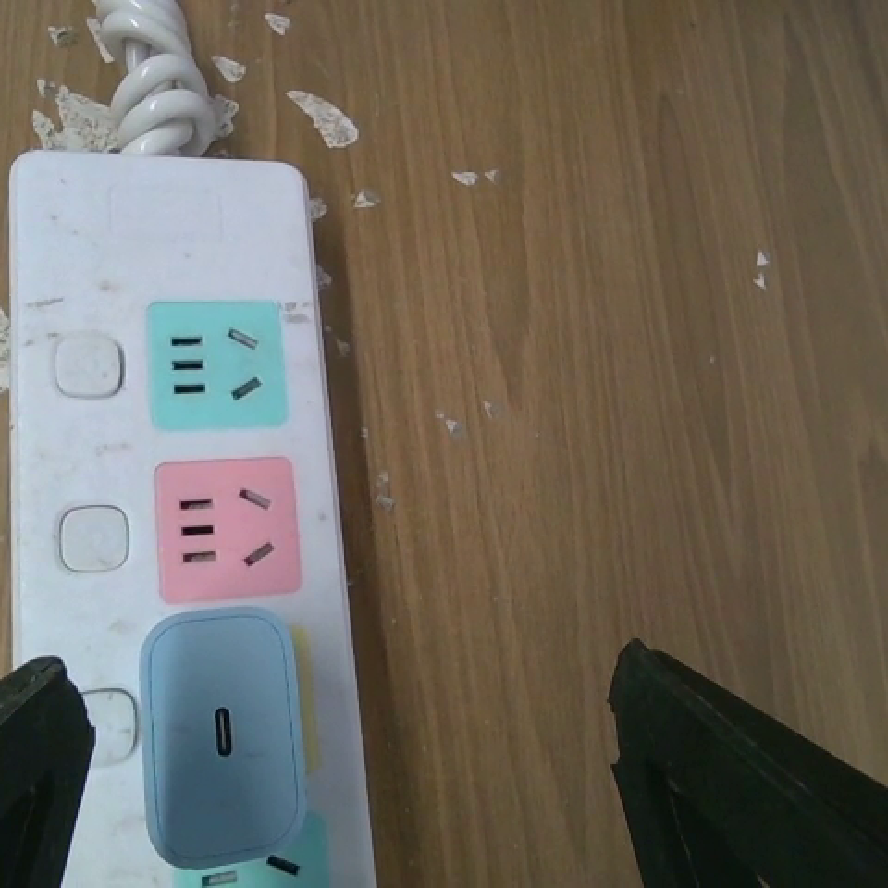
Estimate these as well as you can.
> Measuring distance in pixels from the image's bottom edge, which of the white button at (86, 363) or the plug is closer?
The plug.
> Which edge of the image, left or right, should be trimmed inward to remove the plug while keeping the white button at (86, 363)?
Right.
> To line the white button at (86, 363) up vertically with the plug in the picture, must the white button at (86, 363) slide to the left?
No.
